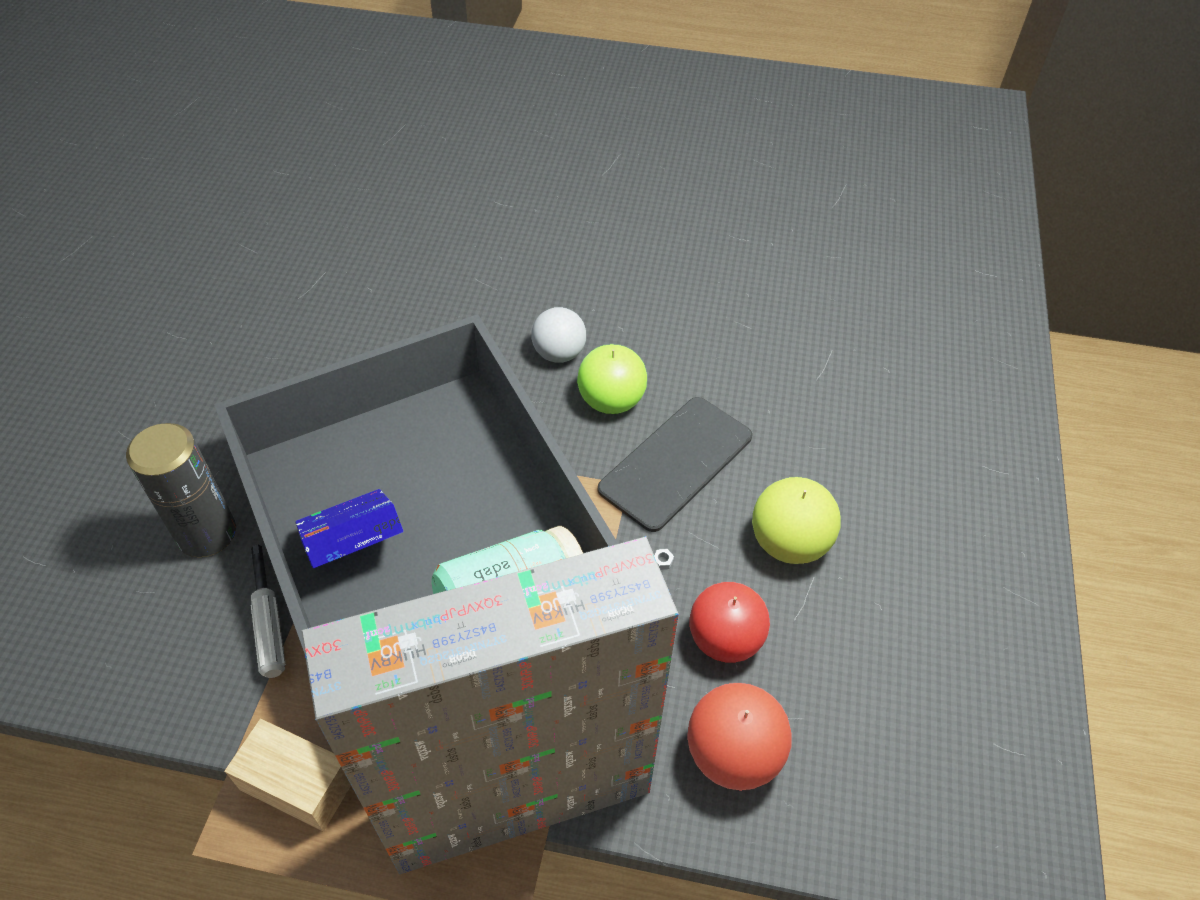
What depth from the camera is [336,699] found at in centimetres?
51.1

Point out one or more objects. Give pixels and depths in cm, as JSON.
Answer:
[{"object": "box", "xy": [499, 701], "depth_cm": 55.8}]

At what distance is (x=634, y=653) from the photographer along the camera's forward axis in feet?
1.86

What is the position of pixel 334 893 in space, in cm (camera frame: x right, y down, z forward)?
(-34.4, 57.5, 129.7)

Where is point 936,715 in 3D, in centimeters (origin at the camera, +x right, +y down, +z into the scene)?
(27.6, 21.8, 82.0)

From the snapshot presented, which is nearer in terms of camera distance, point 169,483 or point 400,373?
point 169,483

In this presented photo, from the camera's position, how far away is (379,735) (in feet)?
1.78

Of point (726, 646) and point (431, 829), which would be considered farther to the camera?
point (726, 646)

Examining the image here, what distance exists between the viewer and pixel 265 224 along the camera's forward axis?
3.857ft

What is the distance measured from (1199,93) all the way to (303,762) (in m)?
1.56

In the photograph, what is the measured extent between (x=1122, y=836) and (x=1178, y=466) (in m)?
0.69

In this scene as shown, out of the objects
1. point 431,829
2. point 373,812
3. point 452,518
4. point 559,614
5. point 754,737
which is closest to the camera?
point 559,614

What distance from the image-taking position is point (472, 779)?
0.64m

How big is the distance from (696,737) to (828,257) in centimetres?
62.6

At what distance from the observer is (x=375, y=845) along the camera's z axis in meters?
0.75

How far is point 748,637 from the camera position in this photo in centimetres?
80.5

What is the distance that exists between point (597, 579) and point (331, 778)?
0.32 m

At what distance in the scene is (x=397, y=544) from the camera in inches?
35.73
